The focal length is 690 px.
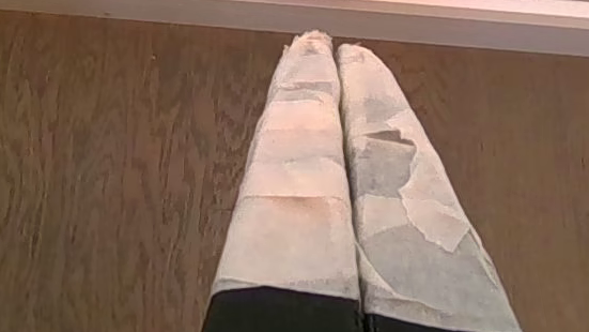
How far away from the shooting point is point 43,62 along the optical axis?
2.590 ft

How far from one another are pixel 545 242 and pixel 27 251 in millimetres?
552

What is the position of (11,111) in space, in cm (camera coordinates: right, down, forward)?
(-32.0, -6.2, 76.6)

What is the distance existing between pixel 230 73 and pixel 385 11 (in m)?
0.192

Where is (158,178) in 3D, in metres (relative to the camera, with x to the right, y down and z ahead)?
(-0.148, 0.012, 0.755)

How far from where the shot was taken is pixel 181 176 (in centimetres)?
75.8

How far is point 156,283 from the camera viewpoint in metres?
0.718

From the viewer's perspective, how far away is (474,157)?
794mm

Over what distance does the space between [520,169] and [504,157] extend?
0.022 metres

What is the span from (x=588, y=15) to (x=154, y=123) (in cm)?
50.2

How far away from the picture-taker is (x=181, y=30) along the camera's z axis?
2.679 ft

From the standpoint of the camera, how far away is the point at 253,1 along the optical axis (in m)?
0.776

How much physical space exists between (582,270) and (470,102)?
8.56 inches

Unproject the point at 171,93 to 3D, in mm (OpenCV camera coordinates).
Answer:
(-142, -85, 790)

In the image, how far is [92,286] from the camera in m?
0.710

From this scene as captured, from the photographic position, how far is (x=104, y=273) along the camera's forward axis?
0.715 m

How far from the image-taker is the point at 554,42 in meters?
0.820

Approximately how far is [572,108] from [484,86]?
106 mm
